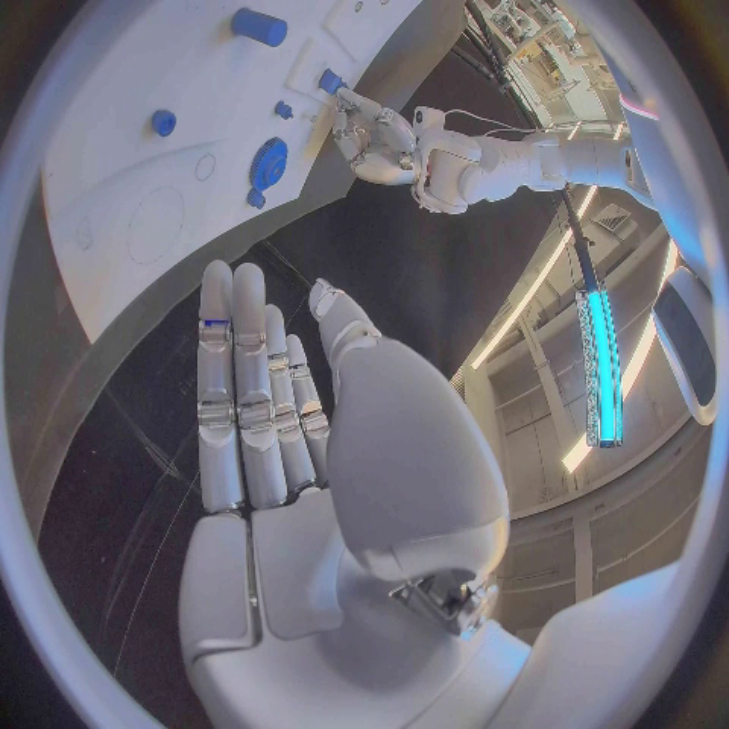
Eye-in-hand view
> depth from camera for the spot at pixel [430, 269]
About 105.8 cm
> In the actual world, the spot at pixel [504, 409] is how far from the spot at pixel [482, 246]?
About 214.6 cm
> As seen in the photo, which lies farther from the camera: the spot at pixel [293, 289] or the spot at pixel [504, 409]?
The spot at pixel [504, 409]
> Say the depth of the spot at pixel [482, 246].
About 101.3 cm
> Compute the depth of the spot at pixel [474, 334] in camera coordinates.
About 125.5 cm
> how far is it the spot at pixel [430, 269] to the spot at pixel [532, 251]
About 79.3 cm
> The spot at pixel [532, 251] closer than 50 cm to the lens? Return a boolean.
False
